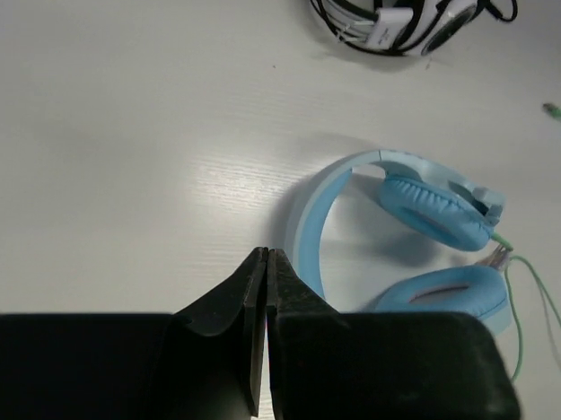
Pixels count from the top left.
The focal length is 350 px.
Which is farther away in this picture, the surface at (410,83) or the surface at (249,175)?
The surface at (410,83)

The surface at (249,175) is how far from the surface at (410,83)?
9.2 in

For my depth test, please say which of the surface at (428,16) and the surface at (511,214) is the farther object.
The surface at (511,214)

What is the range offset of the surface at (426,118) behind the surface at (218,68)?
3.2 in

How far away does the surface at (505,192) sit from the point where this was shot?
17.5 in

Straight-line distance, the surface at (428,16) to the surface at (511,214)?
10.4 in

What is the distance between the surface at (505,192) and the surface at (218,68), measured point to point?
15.0 in

